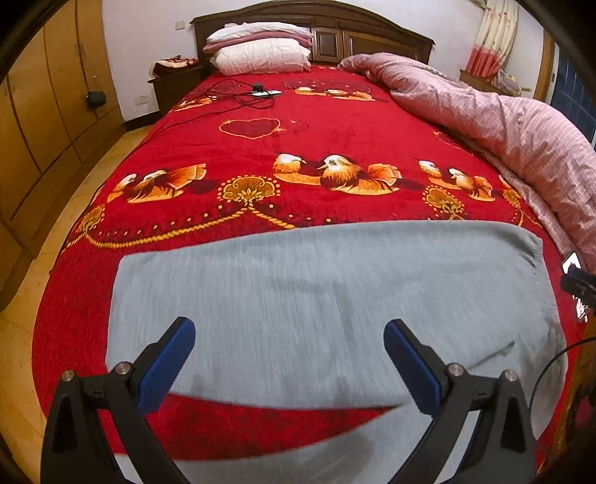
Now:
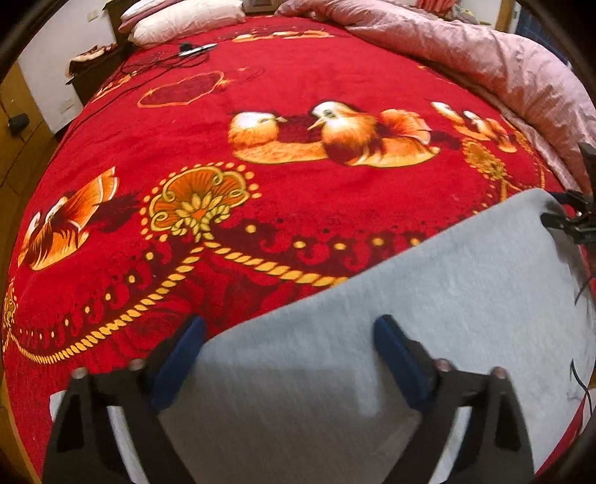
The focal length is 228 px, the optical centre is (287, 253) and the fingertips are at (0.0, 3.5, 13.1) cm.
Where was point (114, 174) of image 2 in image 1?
[205, 167]
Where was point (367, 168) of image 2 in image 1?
[340, 192]
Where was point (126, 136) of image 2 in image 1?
[213, 148]
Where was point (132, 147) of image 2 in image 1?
[217, 156]
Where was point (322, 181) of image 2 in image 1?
[312, 193]
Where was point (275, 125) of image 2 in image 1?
[299, 164]
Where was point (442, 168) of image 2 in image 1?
[393, 199]
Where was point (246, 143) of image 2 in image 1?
[281, 170]
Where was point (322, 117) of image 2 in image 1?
[327, 163]
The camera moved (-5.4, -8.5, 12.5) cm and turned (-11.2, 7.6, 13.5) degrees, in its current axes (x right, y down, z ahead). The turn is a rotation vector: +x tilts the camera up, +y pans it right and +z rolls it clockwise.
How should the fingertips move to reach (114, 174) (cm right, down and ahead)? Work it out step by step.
In image 1: (205, 167)
Lens distortion: too large to triangulate
Depth by eye ≈ 15.4 cm
Right of the camera ≈ -15.7 cm
Down from the camera ≈ -7.2 cm
From the fingertips = (right, down, depth) − fingertips = (-15.7, -7.2, 15.4) − (0.0, 3.5, 13.1) = (-15.7, -10.7, 2.3) cm
If I closed now, would that point be between the fingertips? no
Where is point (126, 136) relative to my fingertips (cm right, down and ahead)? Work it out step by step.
In image 1: (213, 148)
Lens distortion: too large to triangulate
Depth by eye ≈ 18.9 cm
Right of the camera ≈ -18.7 cm
Down from the camera ≈ -13.7 cm
From the fingertips = (right, down, depth) − fingertips = (-18.7, -13.7, 18.9) − (0.0, 3.5, 13.1) = (-18.7, -17.2, 5.8) cm
If I closed now, would that point be between the fingertips? no
